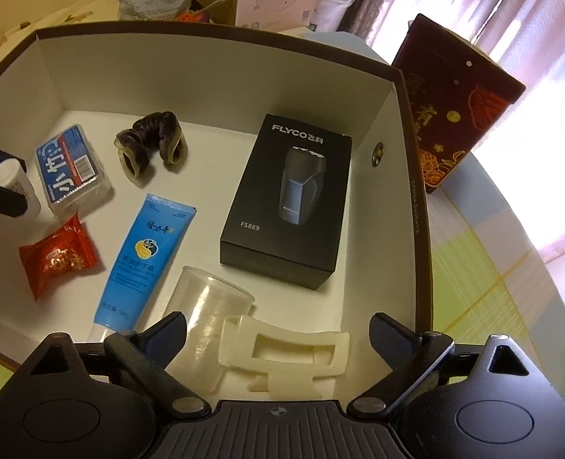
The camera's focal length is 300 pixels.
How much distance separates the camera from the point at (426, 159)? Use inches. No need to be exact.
Estimated at 10in.

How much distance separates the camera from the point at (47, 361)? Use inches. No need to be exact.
Estimated at 2in.

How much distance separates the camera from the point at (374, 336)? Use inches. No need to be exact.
Estimated at 5in.

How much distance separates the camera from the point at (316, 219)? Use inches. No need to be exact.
Estimated at 8in.

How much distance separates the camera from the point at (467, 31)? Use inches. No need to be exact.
Estimated at 32in.

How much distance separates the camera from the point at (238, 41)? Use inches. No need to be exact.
Estimated at 8in.

